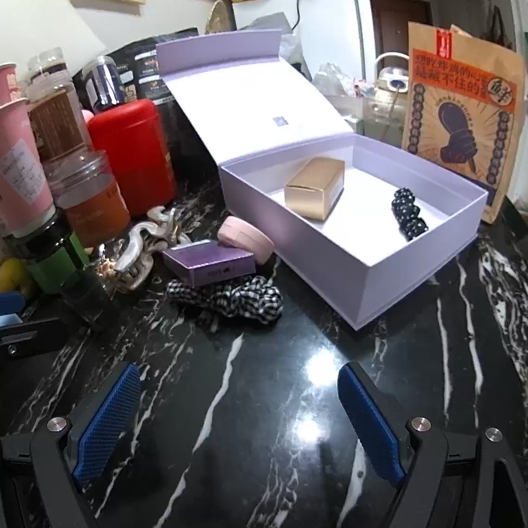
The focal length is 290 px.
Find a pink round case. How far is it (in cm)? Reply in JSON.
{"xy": [247, 239], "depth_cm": 22.5}
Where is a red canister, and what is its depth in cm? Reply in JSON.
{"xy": [134, 154], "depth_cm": 31.2}
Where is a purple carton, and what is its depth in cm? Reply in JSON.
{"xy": [208, 265], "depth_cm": 19.3}
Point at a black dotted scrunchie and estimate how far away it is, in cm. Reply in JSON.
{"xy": [410, 219], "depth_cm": 24.6}
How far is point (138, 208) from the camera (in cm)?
36.1
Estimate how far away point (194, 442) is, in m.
0.154
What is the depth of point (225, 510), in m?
0.122
